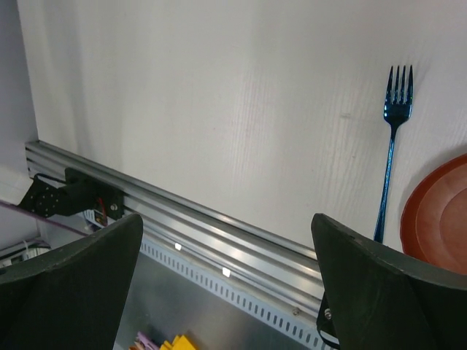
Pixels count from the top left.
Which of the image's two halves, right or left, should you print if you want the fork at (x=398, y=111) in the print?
right

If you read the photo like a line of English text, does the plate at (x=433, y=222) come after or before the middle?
after

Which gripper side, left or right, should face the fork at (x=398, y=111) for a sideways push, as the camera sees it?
right

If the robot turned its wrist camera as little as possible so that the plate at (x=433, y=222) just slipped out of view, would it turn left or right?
left

